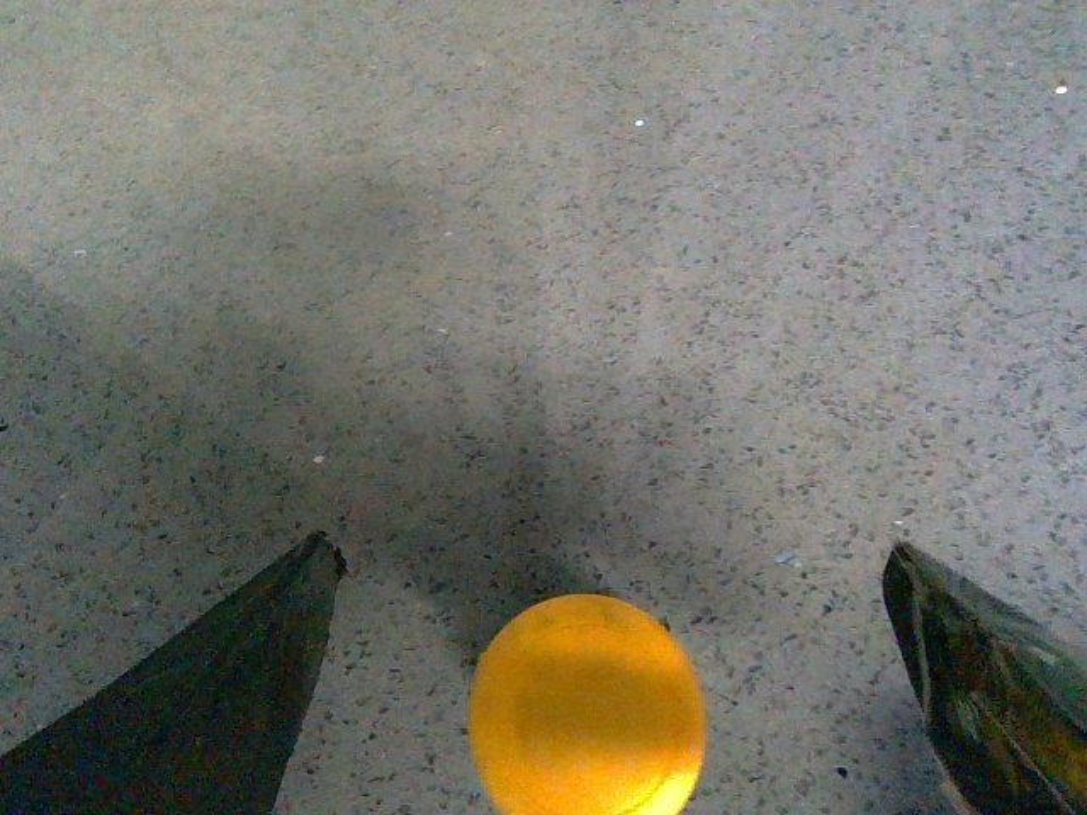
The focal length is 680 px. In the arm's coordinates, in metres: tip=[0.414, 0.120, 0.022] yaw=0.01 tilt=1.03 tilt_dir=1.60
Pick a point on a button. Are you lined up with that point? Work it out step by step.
Button: pixel (586, 707)
Spot straight below the gripper: (596, 583)
Gap right in the image ≈ -0.001 m
Gap up in the image ≈ -0.019 m
Image right, in the arm's axes = (cos(yaw), sin(yaw)) = (cos(0.01), sin(0.01)) = (1.000, 0.010)
Image up, in the arm's axes = (-sin(yaw), cos(yaw)) = (-0.010, 1.000)
Move = gap right × image right + gap up × image up = -0.001 × (1.000, 0.010) + (-0.019) × (-0.010, 1.000) = (-0.001, -0.019) m
Goal = tip + move = (0.414, 0.120) + (-0.001, -0.019) = (0.413, 0.101) m
Distance to move = √((-0.001)² + (-0.019)²) = 0.019 m
Lined up (within 0.02 m)? 0.019 < 0.02, so yes
